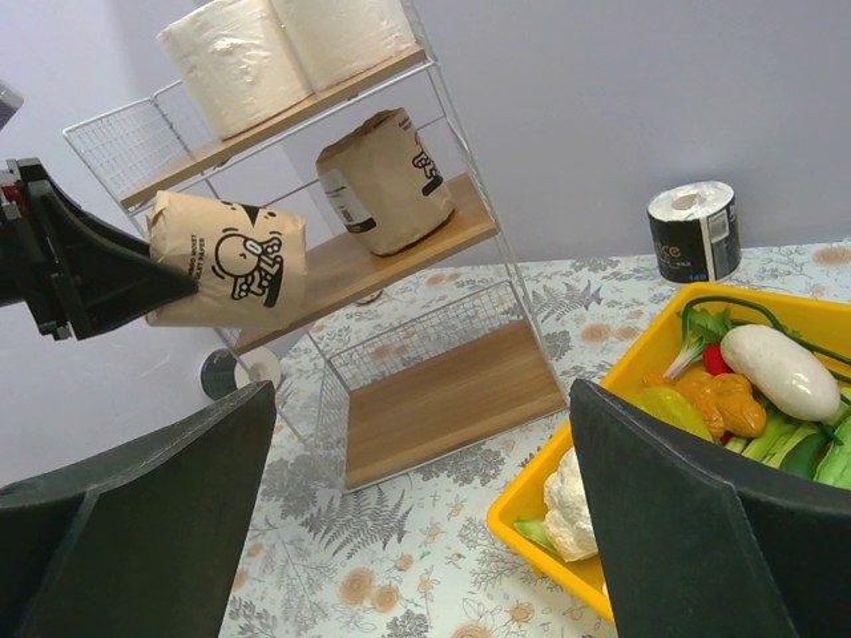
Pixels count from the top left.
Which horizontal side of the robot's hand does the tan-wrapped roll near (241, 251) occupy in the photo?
Left.

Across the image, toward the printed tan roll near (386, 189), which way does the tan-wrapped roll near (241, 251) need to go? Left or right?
Right.

